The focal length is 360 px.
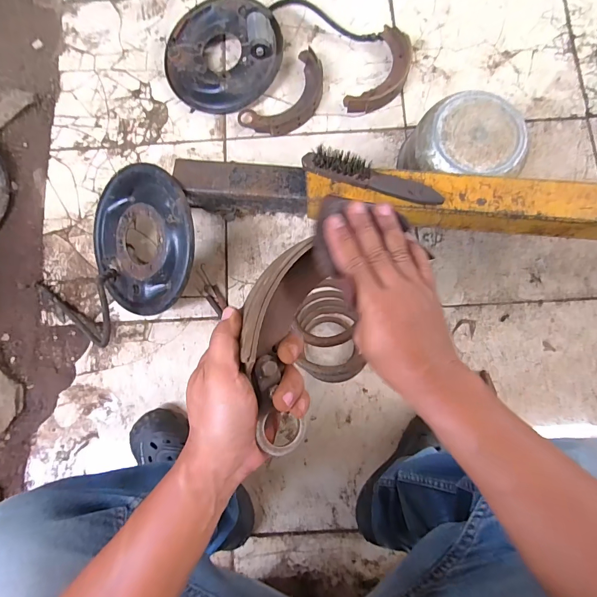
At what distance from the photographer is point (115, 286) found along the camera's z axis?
0.71 meters

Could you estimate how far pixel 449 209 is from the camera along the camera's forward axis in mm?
580

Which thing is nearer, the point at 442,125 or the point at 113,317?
the point at 442,125

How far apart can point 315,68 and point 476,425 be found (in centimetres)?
79.2

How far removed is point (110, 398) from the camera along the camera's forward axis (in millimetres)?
707

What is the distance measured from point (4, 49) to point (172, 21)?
39.8 cm

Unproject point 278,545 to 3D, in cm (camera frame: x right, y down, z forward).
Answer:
(-3.6, 44.8, 64.7)

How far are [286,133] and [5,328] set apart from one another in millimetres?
728

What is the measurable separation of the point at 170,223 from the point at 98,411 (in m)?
0.40

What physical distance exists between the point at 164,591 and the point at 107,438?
1.811 ft

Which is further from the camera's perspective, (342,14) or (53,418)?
(342,14)

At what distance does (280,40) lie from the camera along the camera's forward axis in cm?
77.8

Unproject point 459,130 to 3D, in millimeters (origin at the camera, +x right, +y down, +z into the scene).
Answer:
(293, -307, 650)

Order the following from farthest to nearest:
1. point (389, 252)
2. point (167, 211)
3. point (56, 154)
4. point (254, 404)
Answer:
point (56, 154), point (167, 211), point (389, 252), point (254, 404)

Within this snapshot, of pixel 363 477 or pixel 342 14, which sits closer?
pixel 363 477

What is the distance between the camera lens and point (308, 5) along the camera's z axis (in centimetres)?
83.9

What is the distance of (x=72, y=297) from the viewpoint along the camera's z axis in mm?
754

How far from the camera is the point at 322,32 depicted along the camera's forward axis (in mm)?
832

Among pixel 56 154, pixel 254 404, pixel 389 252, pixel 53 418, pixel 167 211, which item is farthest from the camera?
pixel 56 154

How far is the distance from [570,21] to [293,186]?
791 mm

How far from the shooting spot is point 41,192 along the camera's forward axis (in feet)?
2.59

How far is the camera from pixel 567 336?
705 millimetres

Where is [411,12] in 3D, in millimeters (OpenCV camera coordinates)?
(265, -668, 832)
